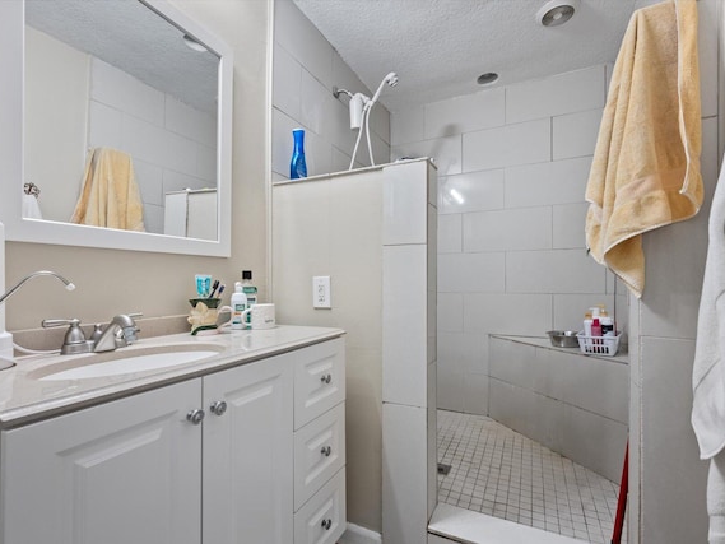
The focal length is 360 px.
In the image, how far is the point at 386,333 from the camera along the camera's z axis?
4.30ft

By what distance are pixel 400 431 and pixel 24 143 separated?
52.4 inches

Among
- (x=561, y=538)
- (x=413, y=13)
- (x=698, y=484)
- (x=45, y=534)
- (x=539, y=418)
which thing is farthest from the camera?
(x=539, y=418)

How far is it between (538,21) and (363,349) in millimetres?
1840

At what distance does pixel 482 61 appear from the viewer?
215 cm

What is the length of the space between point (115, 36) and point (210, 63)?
33 centimetres

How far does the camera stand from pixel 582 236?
87.3 inches

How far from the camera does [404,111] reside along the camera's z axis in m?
2.80

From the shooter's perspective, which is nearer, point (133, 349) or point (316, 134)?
point (133, 349)

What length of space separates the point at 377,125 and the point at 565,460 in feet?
7.87

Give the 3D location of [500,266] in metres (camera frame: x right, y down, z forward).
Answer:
(0.96, -0.04, 2.48)

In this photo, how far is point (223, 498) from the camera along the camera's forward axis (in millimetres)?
747

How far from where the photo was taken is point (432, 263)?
131 cm

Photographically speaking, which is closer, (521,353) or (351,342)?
(351,342)

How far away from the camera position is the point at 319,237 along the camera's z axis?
1.45 metres

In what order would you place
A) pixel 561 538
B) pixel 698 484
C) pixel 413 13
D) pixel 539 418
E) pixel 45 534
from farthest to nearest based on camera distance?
pixel 539 418
pixel 413 13
pixel 561 538
pixel 698 484
pixel 45 534

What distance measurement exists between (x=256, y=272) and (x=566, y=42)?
2081 millimetres

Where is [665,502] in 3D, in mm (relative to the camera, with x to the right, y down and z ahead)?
(788, 598, 914)

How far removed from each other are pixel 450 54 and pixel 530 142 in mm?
800

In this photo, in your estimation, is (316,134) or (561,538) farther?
(316,134)

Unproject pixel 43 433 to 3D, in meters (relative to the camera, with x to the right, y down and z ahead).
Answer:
(-0.42, 0.21, 0.48)

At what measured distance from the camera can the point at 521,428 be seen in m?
2.20

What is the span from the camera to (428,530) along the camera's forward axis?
1243 millimetres
